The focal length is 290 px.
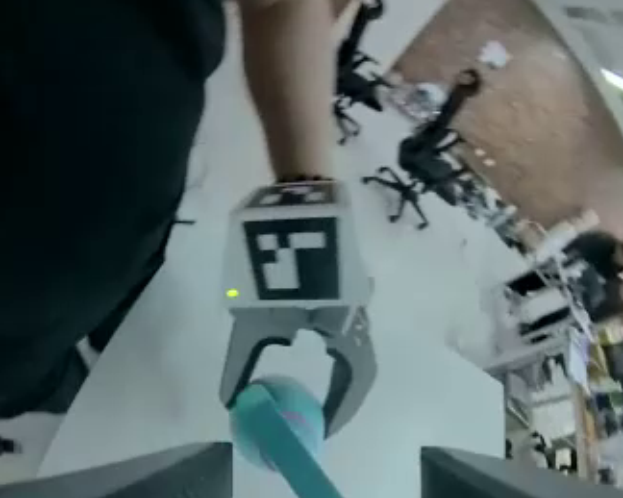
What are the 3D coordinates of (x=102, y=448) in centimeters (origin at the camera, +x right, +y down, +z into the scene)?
(-22.6, 20.0, 22.4)

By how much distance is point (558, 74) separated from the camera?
2939 mm

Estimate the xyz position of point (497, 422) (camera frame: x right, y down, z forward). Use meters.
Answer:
(0.437, 0.390, 0.527)

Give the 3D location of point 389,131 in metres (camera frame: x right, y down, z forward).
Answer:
(0.861, -1.344, 3.201)

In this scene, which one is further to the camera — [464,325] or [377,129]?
[377,129]

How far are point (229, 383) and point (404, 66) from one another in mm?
4497

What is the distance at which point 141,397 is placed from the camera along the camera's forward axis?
0.276m

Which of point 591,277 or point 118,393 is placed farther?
point 591,277

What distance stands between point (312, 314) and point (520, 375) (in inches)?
83.22

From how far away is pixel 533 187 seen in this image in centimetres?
390.7

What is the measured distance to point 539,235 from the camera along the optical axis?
156.49 inches

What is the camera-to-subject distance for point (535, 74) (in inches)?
121.12

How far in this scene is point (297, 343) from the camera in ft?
1.337

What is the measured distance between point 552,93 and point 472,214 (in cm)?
220.0

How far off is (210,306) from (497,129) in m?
4.684

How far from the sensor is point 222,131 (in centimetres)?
182.7

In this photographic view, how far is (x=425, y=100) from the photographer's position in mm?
3693

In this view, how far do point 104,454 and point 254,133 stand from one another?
201.5 cm

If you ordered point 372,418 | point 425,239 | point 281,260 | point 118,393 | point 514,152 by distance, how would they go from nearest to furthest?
1. point 281,260
2. point 118,393
3. point 372,418
4. point 425,239
5. point 514,152

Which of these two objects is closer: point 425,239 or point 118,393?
point 118,393

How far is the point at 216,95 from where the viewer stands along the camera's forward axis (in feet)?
6.617

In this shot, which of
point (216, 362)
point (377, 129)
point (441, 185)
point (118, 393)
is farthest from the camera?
point (377, 129)

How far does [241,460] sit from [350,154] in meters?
2.423
